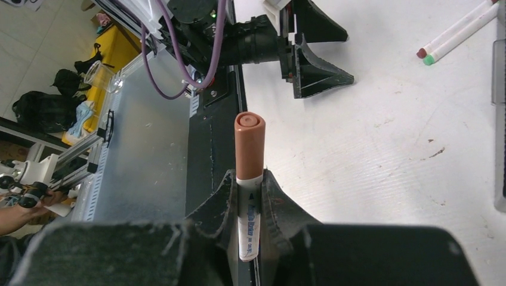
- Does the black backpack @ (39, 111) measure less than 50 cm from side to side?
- Yes.
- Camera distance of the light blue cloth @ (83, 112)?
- 218.6 cm.
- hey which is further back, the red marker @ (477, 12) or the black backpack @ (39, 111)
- The black backpack.
